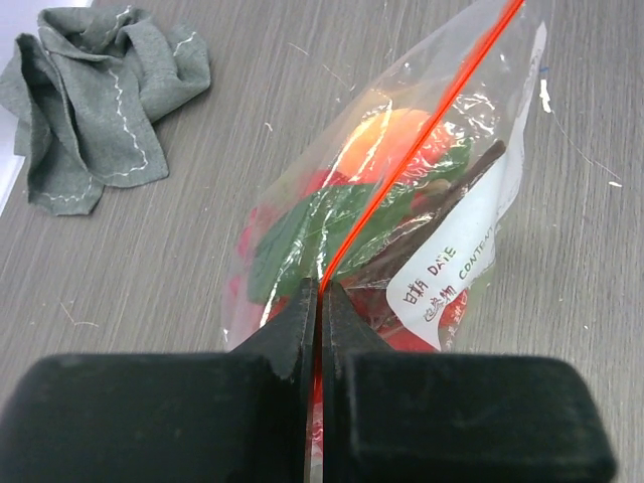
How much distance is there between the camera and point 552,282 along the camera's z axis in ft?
0.94

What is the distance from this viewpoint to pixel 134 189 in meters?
0.41

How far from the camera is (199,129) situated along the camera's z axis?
41.1cm

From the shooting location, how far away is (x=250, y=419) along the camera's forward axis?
1.38 inches

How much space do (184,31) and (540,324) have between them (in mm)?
426

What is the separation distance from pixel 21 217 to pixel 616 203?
58.0cm

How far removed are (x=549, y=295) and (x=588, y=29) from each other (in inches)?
9.19

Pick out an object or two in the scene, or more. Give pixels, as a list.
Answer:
- red-orange zipper (425, 134)

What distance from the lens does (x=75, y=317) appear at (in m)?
0.39

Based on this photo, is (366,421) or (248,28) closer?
(366,421)

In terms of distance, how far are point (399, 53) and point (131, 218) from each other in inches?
12.29

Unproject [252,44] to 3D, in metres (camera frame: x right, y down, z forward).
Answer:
(-0.076, -0.215, 0.424)

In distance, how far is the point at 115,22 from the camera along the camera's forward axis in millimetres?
429

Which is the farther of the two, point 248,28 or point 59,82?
point 248,28

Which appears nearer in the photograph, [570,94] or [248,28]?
[570,94]

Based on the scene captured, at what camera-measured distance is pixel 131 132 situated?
39.5 centimetres

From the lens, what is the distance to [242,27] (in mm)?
435

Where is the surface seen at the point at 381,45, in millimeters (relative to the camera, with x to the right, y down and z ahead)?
(58, -192, 382)
